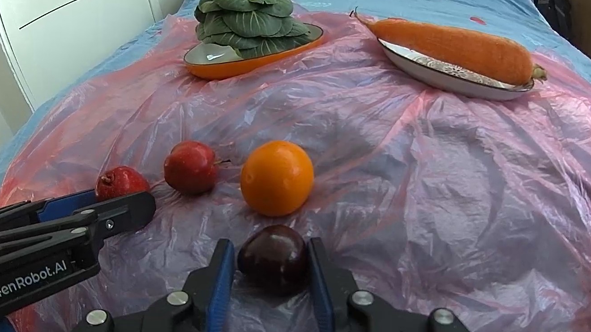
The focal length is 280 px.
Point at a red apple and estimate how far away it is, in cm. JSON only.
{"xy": [191, 172], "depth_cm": 15.5}
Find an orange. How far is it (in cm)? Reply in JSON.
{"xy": [278, 172], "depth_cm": 13.0}
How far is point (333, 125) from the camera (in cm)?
17.1
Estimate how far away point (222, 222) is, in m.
0.14
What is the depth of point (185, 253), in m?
0.13
